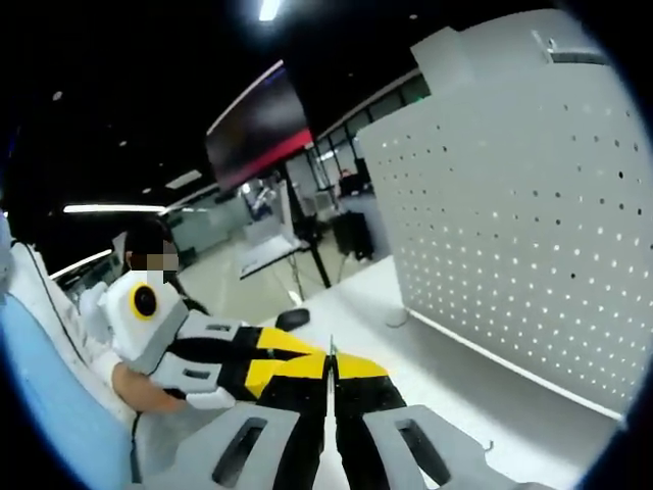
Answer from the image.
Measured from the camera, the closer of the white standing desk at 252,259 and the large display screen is the large display screen.
